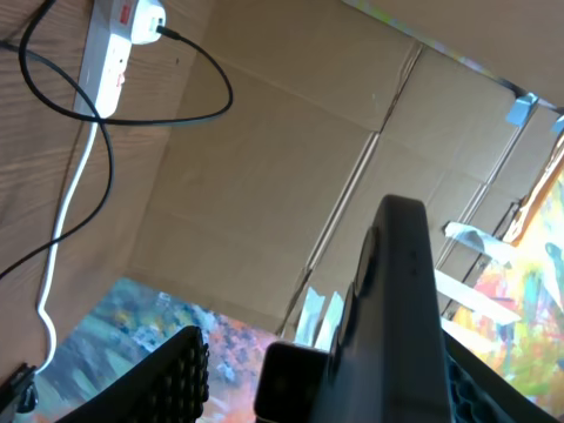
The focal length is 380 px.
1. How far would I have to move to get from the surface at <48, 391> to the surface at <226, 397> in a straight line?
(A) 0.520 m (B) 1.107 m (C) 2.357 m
A
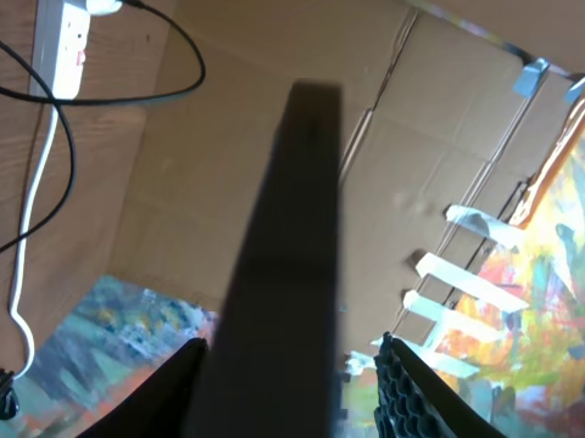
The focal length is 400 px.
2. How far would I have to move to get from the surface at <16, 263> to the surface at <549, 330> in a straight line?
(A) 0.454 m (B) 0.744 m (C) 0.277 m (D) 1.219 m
D
